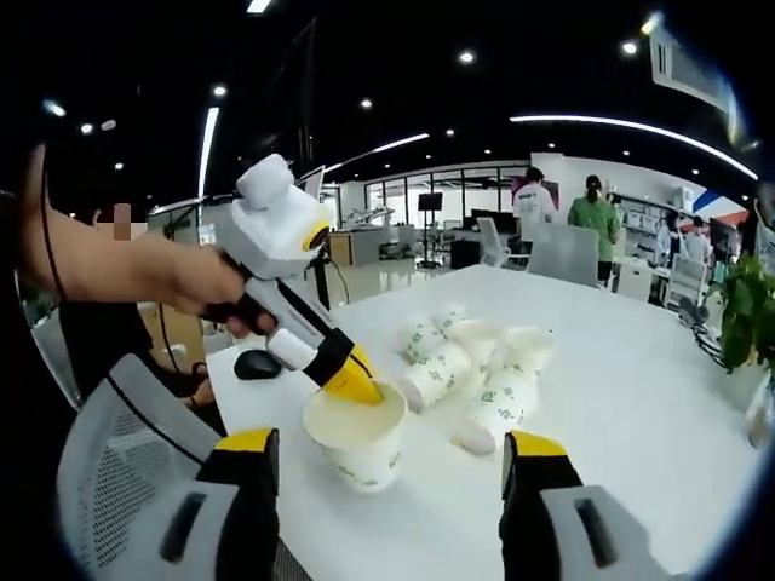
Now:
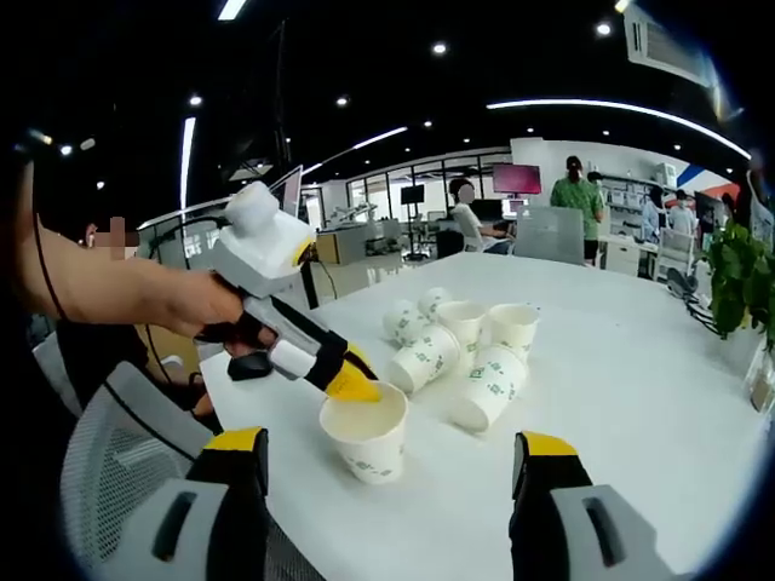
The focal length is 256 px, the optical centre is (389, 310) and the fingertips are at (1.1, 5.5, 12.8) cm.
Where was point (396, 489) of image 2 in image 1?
[394, 503]
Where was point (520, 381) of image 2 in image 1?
[529, 407]
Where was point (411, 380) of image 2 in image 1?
[421, 398]
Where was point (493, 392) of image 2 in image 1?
[503, 417]
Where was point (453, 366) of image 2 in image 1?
[464, 385]
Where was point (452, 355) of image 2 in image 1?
[464, 375]
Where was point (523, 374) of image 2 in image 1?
[533, 399]
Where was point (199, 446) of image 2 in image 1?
[206, 446]
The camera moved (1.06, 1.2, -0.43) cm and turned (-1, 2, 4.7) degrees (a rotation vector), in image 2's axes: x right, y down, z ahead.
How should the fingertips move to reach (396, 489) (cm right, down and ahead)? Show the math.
Match in image 1: (394, 503)
Lens distortion: too large to triangulate
Depth ≈ 19.5 cm
Right of the camera ≈ 0.7 cm
Down from the camera ≈ 16.7 cm
Offset = (right, down, depth) - fingertips = (0.7, 16.7, 19.5) - (1.1, 5.5, 12.8) = (-0.4, 11.2, 6.7) cm
Would the fingertips close on that exact spot? no
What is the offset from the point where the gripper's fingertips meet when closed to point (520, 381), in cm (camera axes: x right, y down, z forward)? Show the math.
Match in image 1: (529, 407)
Lens distortion: too large to triangulate
Depth ≈ 25.3 cm
Right of the camera ≈ 14.7 cm
Down from the camera ≈ 8.0 cm
Offset = (right, down, depth) - fingertips = (14.7, 8.0, 25.3) - (1.1, 5.5, 12.8) = (13.6, 2.5, 12.5) cm
Would the fingertips close on that exact spot? no
